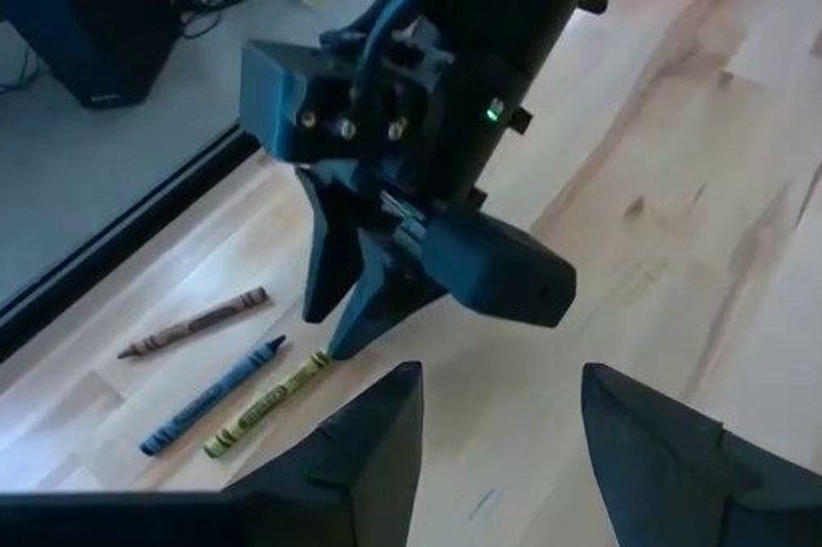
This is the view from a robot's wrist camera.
remaining gripper advance to the blue crayon at 168,433?

about 5.2 inches

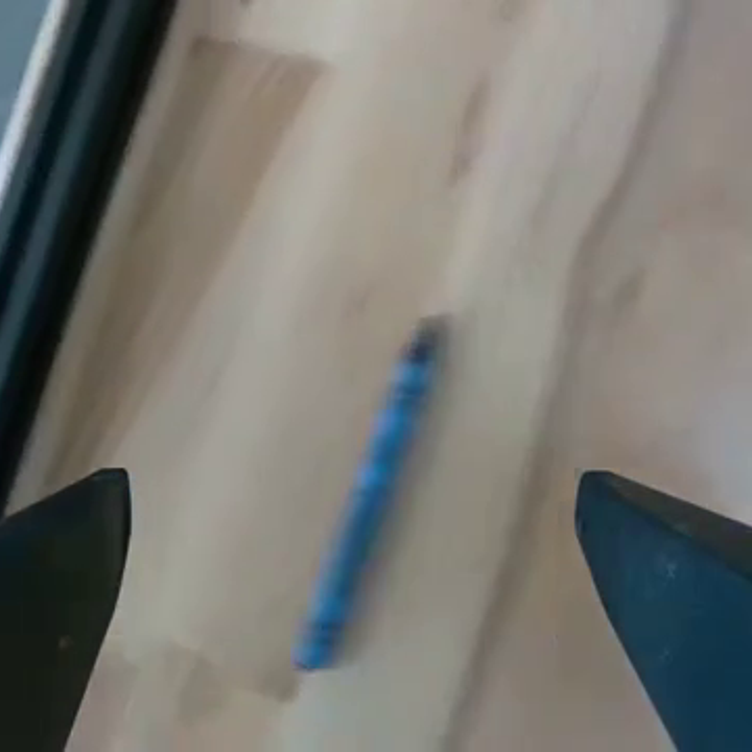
remaining gripper advance to the blue crayon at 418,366?

about 2.5 inches

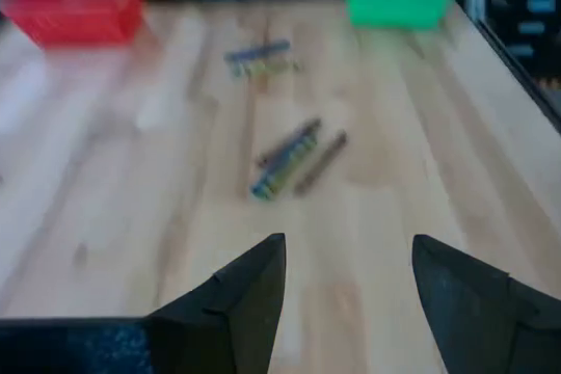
remaining gripper advance to the brown crayon at 339,143?

about 9.4 inches

